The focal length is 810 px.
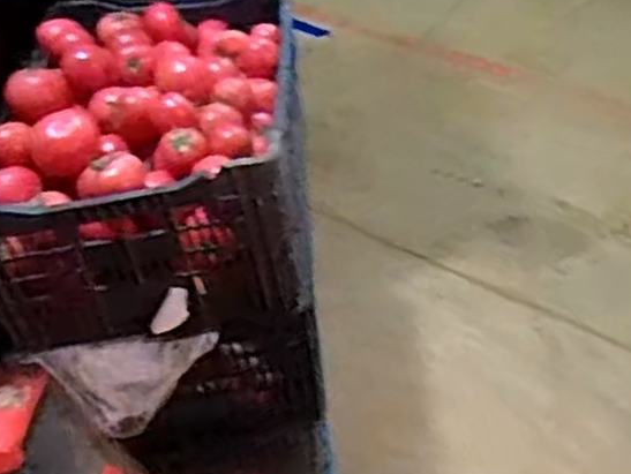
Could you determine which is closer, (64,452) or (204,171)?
(204,171)

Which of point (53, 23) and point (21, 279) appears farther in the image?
point (53, 23)

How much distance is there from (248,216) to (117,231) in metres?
0.154

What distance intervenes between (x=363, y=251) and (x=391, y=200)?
0.617 meters

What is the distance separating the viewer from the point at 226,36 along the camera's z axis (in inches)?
49.58

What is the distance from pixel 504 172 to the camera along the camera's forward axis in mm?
2353

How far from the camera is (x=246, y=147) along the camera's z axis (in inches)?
40.18

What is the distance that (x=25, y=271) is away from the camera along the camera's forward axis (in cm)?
98.0

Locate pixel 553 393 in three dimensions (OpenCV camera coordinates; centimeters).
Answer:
(49.6, 32.7, 166.6)

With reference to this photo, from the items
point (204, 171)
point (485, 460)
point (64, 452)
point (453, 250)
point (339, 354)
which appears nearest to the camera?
point (204, 171)

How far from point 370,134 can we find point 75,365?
177.3 centimetres

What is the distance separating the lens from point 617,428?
5.043 ft

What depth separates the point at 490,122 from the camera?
242.4 cm

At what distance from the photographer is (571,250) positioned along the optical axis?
2028 mm

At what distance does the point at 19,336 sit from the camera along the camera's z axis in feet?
3.358

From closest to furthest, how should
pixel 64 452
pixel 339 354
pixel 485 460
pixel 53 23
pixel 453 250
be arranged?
1. pixel 64 452
2. pixel 53 23
3. pixel 485 460
4. pixel 339 354
5. pixel 453 250

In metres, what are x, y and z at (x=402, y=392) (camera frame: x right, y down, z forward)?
(0.181, 0.326, 1.690)

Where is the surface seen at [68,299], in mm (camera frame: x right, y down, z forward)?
(-299, 76, 1008)

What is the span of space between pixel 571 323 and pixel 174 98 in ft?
3.760

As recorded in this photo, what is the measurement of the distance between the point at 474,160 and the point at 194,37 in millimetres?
1292

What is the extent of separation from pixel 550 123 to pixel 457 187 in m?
0.322

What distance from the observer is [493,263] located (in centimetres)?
215.8
